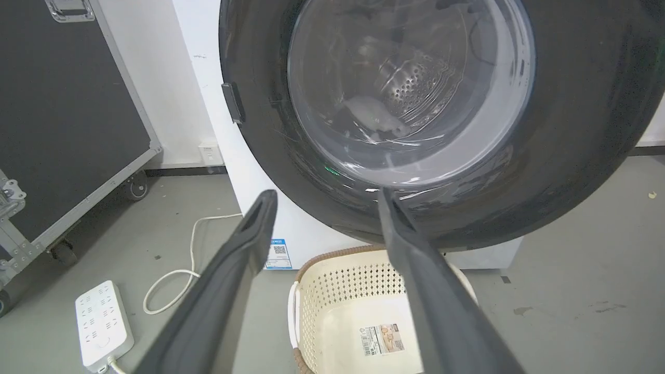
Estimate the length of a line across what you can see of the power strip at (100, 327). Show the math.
True span ≈ 11.3 cm
Edges: (79, 334), (127, 319)
Apparent span = √((127 − 79)² + (334 − 319)²) = 50 px
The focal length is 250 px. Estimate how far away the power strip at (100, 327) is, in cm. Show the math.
Distance = focal length × true span ÷ apparent span = 250 × 11.3 ÷ 50 = 56.5 cm
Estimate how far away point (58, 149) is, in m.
0.69
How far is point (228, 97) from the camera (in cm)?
37.1
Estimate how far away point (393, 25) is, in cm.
36.7
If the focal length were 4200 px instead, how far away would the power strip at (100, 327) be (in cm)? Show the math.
Distance = focal length × true span ÷ apparent span = 4200 × 11.3 ÷ 50 = 949.2 cm
